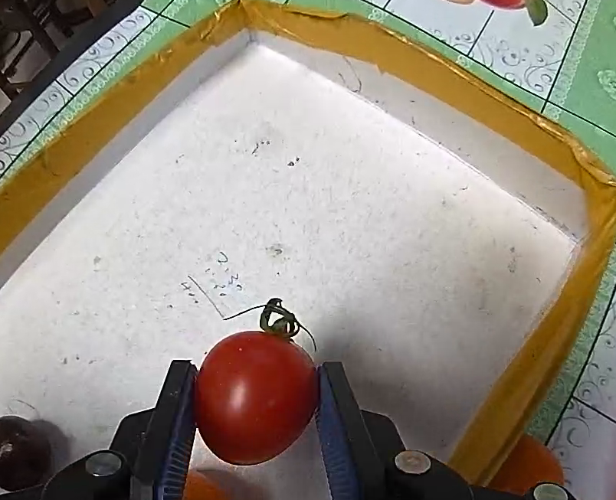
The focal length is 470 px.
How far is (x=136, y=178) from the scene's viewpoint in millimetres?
197

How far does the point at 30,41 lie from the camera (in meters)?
1.402

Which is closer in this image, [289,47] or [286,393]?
[286,393]

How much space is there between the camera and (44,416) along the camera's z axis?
15.8 cm

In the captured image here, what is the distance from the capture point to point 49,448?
0.146 m

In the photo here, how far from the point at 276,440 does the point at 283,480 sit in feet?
0.164

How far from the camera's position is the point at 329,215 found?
0.182m

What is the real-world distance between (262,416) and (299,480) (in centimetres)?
5.7

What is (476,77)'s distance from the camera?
149mm

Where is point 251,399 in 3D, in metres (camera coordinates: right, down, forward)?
(-0.012, 0.034, 0.102)

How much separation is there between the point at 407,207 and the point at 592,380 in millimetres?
98

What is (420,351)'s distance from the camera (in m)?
0.158

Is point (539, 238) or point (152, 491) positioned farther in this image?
point (539, 238)

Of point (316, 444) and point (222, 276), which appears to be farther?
point (222, 276)

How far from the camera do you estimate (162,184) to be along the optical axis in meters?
0.195

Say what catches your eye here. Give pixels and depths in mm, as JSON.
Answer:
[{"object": "red tomato", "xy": [257, 397], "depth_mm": 102}, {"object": "plum", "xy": [17, 451], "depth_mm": 135}]

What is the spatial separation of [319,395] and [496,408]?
54 mm

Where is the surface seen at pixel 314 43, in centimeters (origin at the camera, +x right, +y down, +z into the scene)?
(0.5, -9.0, 19.2)
